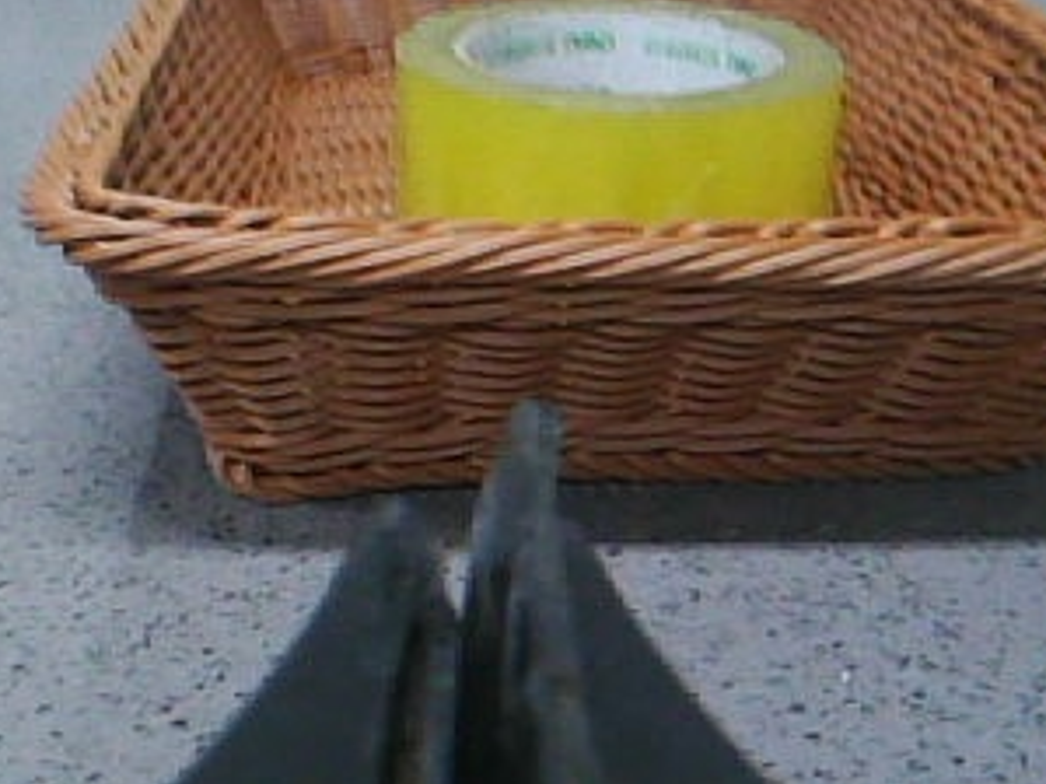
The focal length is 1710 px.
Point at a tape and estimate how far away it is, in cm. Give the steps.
Position in the image: (634, 110)
Edge pixels: (400, 110), (837, 110)
Span in the image = 837 - 400 = 437 px
Actual span ≈ 10.4 cm
Depth = focal length × actual span / span in the image = 1710 × 10.4 / 437 = 40.7 cm
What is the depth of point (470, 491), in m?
0.346
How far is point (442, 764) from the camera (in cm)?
10.0
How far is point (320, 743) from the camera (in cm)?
8.6
